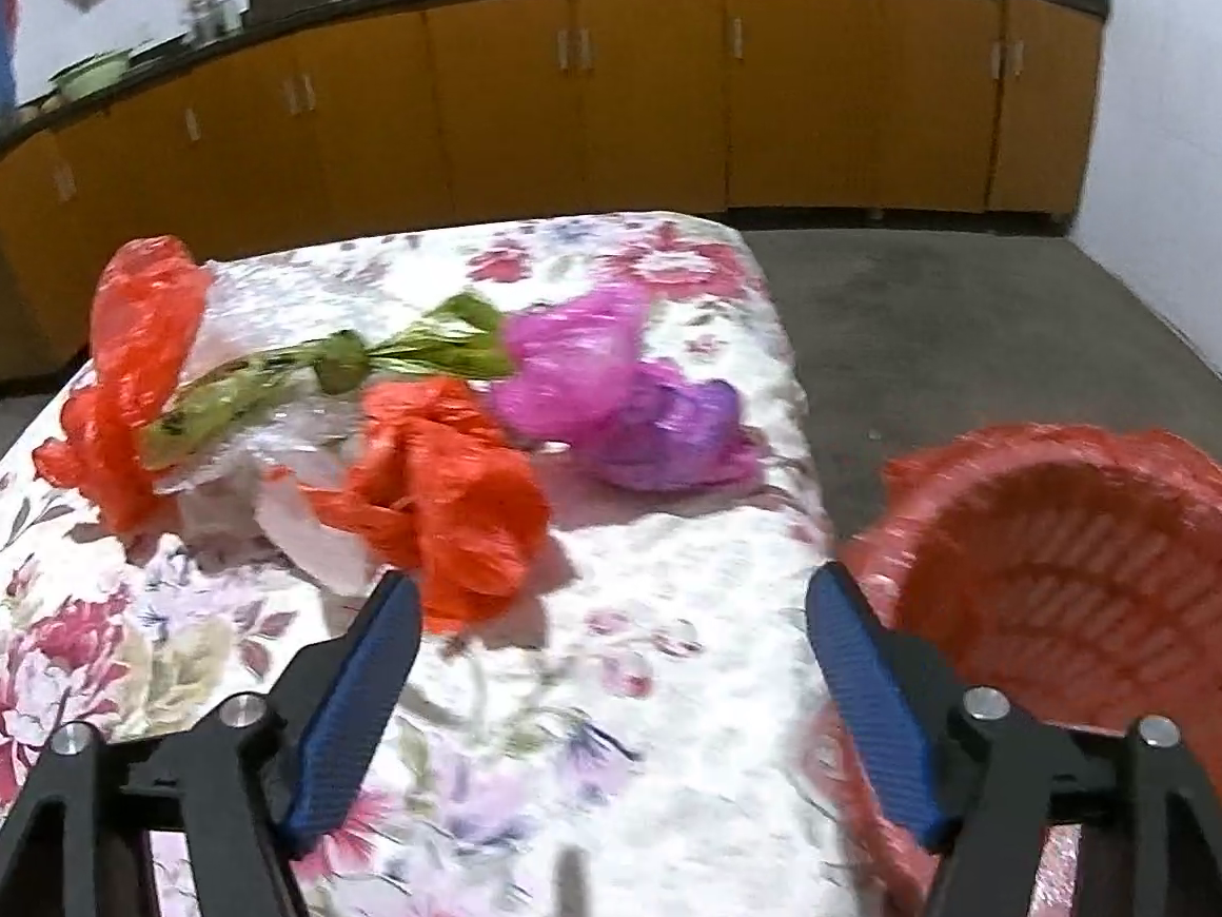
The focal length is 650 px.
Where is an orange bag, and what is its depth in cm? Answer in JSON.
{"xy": [438, 495], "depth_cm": 20.3}
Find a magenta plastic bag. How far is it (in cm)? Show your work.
Position in the image: (644, 429)
Endpoints: (610, 284), (631, 489)
Span in pixels = √((631 - 610)² + (489 - 284)²) = 206 px
Real span ≈ 8.1 cm
Distance from the camera = focal length · real span / span in pixels = 650 · 8.1 / 206 = 25.6 cm
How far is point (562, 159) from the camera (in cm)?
161.3
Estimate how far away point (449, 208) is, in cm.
168.9
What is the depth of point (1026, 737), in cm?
6.1
